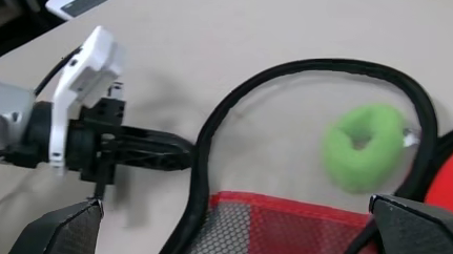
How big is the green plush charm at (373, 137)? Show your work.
Physical size: about 7.2 cm
Endpoints: (332, 179), (399, 112)
Size in the image = sqrt((399 - 332)^2 + (179 - 112)^2) = 95 px
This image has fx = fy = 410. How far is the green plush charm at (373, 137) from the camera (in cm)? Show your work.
Distance = focal length * physical size / size in the image = 410 * 7.2 / 95 = 31.1 cm
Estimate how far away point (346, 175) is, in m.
0.303
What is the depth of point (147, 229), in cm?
34.4
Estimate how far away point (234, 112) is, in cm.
40.4
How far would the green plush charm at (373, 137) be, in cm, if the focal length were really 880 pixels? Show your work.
Distance = focal length * physical size / size in the image = 880 * 7.2 / 95 = 66.7 cm
